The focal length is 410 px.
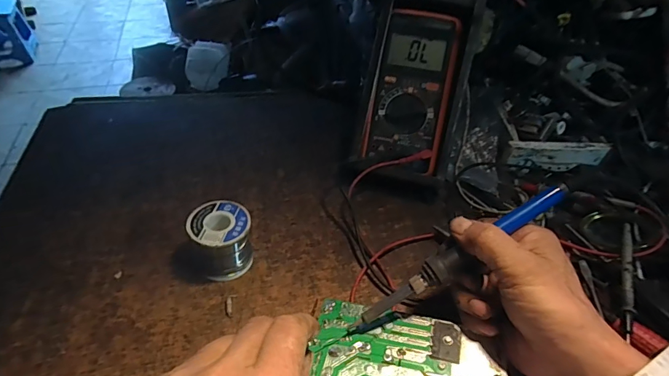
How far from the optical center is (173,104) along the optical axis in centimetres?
58.3

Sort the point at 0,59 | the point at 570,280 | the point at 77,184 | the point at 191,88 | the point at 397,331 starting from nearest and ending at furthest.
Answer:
the point at 570,280 → the point at 397,331 → the point at 77,184 → the point at 191,88 → the point at 0,59

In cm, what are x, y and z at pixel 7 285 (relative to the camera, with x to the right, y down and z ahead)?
(-27.2, 8.1, 34.6)

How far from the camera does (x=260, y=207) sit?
43.7 centimetres

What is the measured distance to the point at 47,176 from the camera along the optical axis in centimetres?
44.8

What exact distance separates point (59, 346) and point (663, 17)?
2.654 ft

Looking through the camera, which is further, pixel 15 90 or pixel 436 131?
pixel 15 90

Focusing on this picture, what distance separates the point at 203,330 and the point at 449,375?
19.4cm

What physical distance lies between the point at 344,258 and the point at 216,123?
27.0 cm

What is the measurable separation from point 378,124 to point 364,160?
4.4 centimetres

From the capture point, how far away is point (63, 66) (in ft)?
7.79

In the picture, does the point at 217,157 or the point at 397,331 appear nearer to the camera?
the point at 397,331

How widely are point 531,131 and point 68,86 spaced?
2.40 meters

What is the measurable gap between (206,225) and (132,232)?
101mm

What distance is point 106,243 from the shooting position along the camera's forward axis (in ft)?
1.27

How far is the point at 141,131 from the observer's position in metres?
0.52

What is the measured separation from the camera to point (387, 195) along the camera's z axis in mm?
464

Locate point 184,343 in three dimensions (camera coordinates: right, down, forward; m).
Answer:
(-0.118, 0.123, 0.322)

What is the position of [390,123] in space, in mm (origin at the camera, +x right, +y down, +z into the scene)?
(63, -72, 461)

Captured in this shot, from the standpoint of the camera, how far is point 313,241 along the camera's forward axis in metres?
0.41

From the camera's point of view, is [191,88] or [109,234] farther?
[191,88]

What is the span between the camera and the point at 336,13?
113.6cm

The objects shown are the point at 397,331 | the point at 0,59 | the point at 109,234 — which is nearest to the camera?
the point at 397,331
